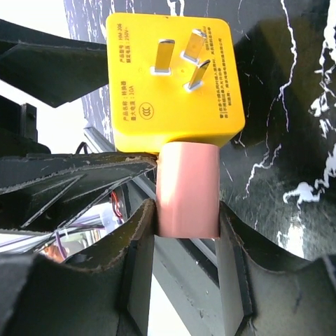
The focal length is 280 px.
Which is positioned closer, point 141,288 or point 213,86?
point 141,288

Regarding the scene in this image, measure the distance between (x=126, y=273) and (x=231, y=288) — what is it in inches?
1.32

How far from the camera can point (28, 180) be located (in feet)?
0.41

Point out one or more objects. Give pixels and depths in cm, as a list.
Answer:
- pink block [186,182]: 11.8 cm

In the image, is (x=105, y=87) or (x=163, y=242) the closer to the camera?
(x=163, y=242)

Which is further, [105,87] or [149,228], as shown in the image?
[105,87]

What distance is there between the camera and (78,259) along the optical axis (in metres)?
0.07

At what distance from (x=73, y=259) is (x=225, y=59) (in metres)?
0.11

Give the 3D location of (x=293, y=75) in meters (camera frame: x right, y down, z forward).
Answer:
(0.056, -0.041, 0.118)

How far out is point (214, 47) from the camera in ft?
0.42

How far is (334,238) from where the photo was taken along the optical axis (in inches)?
4.54

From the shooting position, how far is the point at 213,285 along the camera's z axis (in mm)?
237

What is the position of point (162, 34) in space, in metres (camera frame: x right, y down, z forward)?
(-0.003, -0.061, 0.126)

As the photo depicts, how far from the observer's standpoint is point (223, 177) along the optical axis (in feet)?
0.61

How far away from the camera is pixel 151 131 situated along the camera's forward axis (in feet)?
0.38

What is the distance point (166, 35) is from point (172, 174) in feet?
0.21

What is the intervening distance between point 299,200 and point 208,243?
132mm

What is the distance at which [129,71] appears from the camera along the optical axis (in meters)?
0.12
